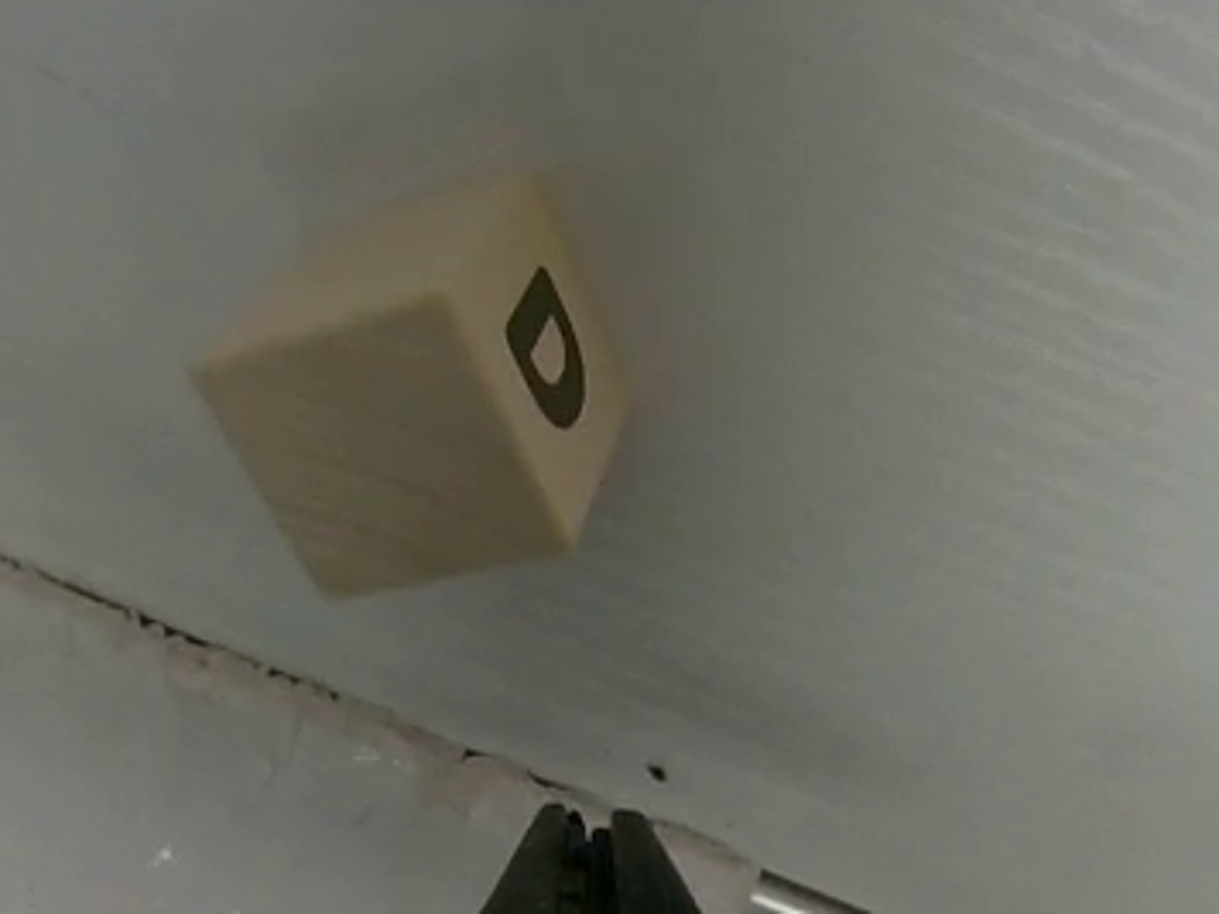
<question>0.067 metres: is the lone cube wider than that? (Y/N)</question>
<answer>N.</answer>
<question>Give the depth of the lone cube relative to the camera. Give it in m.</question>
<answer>0.124</answer>
